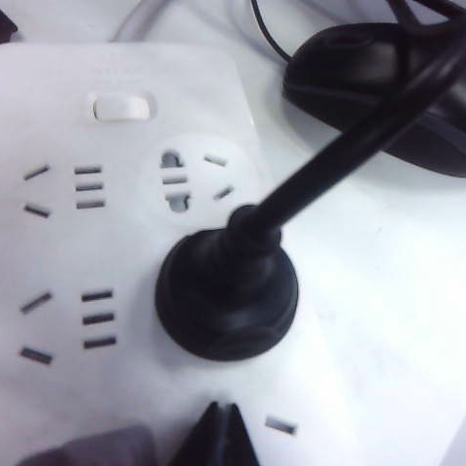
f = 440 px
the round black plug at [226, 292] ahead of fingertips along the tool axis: 1.4 centimetres
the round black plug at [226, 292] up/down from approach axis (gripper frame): 2.1 centimetres up
